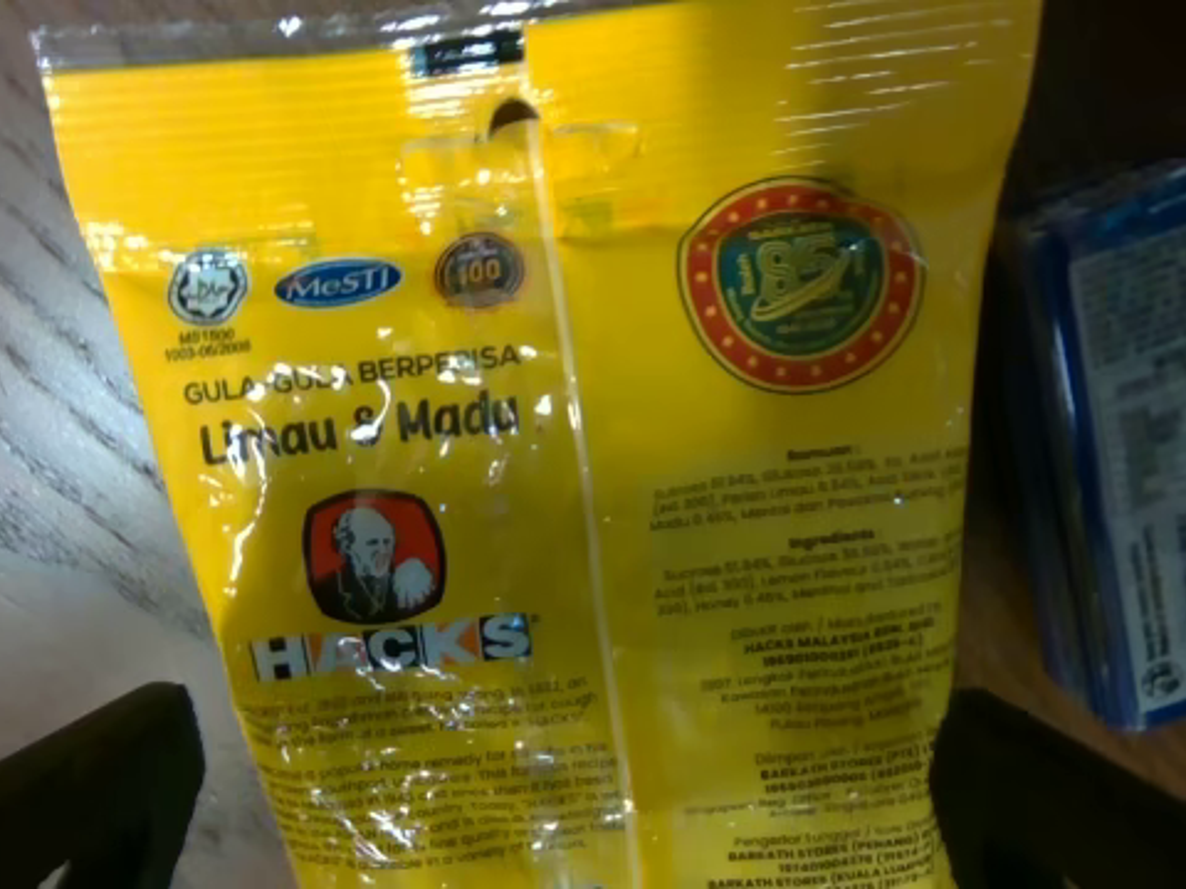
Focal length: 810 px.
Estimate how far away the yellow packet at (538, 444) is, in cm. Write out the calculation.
Actual size ≈ 9.5 cm
Endpoints: (156, 444), (967, 444)
Apparent size = 967 - 156 = 811 px
Depth = focal length × actual size / apparent size = 810 × 9.5 / 811 = 9.5 cm
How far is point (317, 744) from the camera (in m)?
0.095
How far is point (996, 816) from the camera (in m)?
0.081
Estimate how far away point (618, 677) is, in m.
0.094
